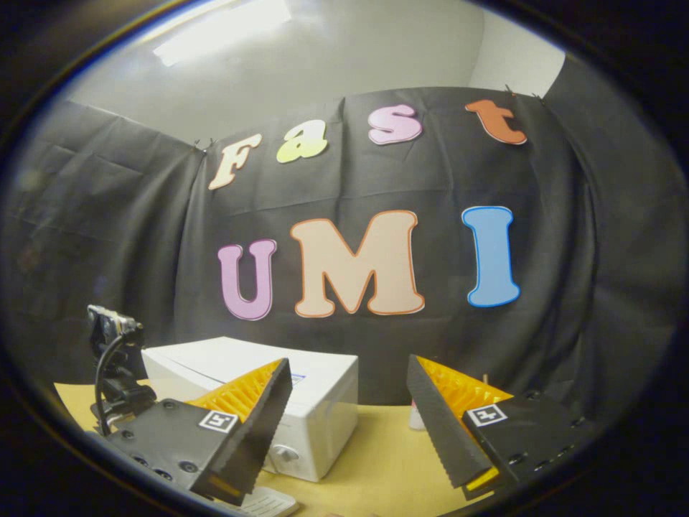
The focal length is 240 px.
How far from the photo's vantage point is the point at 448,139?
23.93 inches

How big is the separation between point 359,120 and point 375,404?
1107mm

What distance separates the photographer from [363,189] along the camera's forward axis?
0.661 meters

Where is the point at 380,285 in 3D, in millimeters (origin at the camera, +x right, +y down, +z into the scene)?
(95, 81, 601)

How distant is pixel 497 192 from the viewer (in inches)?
21.37

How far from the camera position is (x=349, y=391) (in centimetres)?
39.3

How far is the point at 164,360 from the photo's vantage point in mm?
326

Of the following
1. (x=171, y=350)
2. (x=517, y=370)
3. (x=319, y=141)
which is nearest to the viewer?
(x=171, y=350)

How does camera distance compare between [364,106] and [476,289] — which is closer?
[476,289]

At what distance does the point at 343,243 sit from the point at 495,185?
19.98 inches

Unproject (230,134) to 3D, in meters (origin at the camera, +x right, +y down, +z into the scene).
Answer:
(-0.669, -0.827, 1.036)

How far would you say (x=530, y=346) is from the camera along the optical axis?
45.5cm

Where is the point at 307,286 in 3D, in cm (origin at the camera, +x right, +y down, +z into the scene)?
(-10.9, 9.4, 66.3)

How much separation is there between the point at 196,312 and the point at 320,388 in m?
0.794

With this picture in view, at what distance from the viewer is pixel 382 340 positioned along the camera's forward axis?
58.1 centimetres

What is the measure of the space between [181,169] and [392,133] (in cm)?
104.6

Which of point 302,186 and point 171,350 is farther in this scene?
point 302,186

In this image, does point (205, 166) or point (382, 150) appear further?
point (205, 166)

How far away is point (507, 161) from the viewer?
53.9 centimetres

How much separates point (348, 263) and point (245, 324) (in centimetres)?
44.2

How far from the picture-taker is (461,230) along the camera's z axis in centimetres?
56.3

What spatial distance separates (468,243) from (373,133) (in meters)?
0.525

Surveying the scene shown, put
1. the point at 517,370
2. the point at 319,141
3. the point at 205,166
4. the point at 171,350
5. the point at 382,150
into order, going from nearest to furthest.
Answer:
the point at 171,350 → the point at 517,370 → the point at 382,150 → the point at 319,141 → the point at 205,166
